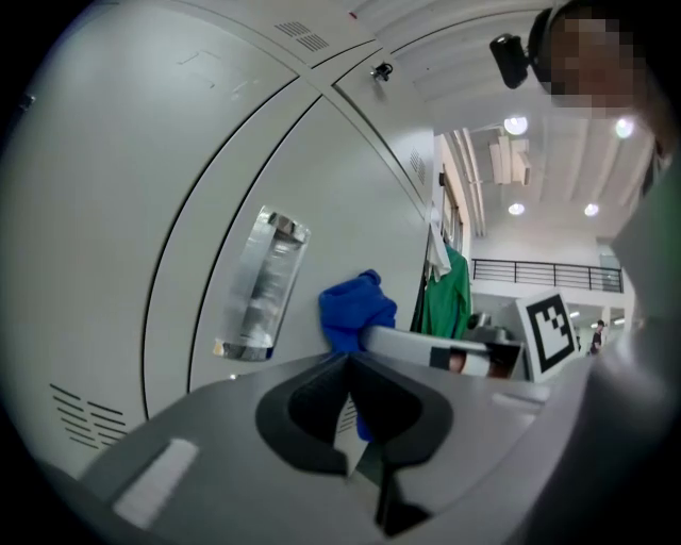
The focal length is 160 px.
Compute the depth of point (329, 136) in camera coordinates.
About 12.8 cm from the camera.

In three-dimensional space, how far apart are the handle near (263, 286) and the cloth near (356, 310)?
About 7.9 cm apart.

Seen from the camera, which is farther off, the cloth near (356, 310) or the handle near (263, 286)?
The farther one is the cloth.

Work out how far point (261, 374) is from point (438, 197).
Somewhere around 239.6 cm.

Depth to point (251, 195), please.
9.2 cm from the camera.

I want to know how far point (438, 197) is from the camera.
180.1 cm, roughly.

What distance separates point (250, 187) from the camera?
It's 9.1 cm away.

